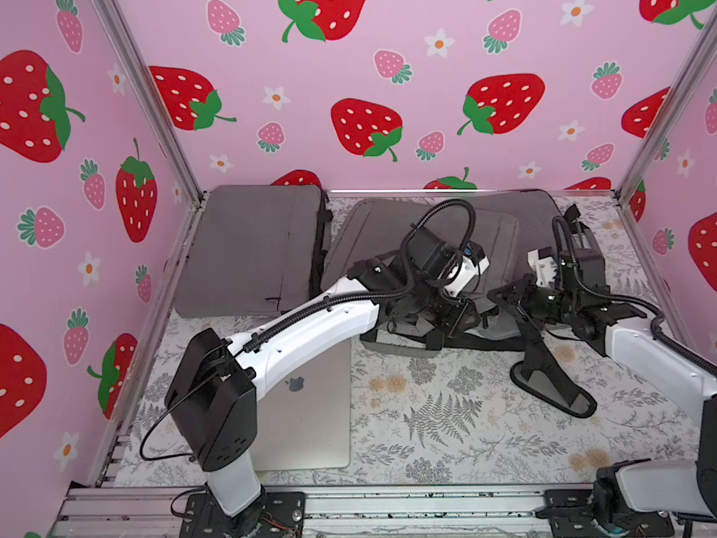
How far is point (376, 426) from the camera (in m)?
0.86
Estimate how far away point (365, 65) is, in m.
0.99
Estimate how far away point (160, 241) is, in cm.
120.4
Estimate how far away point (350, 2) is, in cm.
88.6
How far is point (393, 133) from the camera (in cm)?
113.5
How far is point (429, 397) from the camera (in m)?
0.89
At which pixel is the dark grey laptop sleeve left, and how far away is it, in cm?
(248, 236), 112.4 cm
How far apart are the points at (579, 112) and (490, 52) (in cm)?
28.6
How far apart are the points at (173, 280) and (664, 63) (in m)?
1.25
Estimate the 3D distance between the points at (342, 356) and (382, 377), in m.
0.10
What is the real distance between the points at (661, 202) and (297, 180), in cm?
96.3
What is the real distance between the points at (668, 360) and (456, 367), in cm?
45.2
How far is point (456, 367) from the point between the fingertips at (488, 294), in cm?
17.4
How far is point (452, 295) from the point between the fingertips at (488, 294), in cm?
19.5
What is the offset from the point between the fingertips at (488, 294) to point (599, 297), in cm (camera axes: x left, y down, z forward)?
-13.2, -1.8, -17.8
